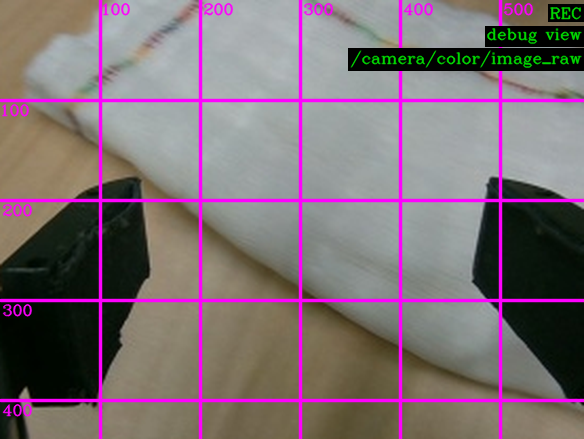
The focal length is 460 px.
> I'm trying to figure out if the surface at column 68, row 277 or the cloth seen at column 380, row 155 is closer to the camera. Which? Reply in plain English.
The surface at column 68, row 277 is in front.
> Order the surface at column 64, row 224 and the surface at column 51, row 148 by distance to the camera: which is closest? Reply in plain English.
The surface at column 64, row 224 is closest.
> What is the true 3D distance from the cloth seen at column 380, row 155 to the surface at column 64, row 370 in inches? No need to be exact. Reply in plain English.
~5 inches
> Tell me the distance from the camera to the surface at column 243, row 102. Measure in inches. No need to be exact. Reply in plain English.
About 7 inches.
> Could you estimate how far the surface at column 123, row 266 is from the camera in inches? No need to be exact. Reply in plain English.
Estimated at 3 inches.
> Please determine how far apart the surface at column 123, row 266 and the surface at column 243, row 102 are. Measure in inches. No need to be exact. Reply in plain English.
Looks like 4 inches.
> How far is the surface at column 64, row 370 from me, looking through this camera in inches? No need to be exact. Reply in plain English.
3 inches from the camera.
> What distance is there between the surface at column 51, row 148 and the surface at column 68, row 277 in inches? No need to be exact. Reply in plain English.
Somewhere around 5 inches.
